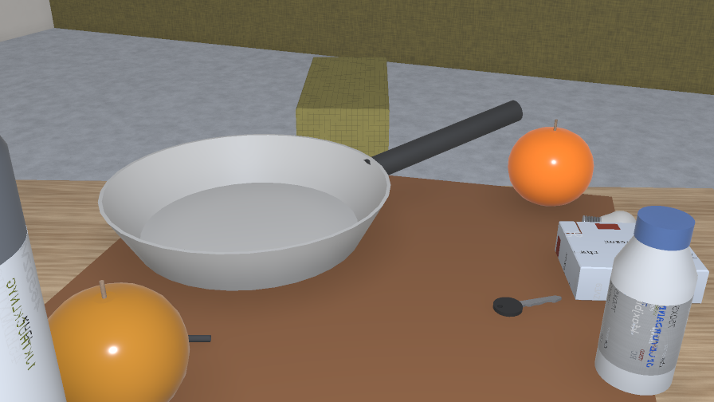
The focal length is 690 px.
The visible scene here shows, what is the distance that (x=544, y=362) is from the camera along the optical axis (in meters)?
0.443

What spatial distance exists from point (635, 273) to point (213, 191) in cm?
40.7

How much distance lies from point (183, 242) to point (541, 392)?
0.310 meters

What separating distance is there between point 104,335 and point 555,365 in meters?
0.271

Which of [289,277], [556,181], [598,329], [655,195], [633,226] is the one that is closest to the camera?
[598,329]

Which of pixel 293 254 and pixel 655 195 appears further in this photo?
pixel 655 195

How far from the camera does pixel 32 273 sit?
283 mm

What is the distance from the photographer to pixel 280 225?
23.78 inches

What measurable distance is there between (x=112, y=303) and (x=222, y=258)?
118 mm

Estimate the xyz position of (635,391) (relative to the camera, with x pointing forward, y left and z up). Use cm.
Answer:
(41.6, -16.7, -11.4)

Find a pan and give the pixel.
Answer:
(263, 202)

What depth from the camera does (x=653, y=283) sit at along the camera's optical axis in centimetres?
38.5

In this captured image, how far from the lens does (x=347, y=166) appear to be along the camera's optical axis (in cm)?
65.5

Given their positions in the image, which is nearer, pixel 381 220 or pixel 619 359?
pixel 619 359

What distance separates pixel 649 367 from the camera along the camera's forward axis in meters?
0.407

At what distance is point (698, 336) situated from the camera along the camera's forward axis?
0.469m

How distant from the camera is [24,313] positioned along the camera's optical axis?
0.276 m

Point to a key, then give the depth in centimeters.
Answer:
(516, 306), 49.4 centimeters

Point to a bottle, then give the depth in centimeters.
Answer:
[648,303], 39.0 centimeters

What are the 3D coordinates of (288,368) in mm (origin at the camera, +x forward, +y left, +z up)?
(438, 43, -105)
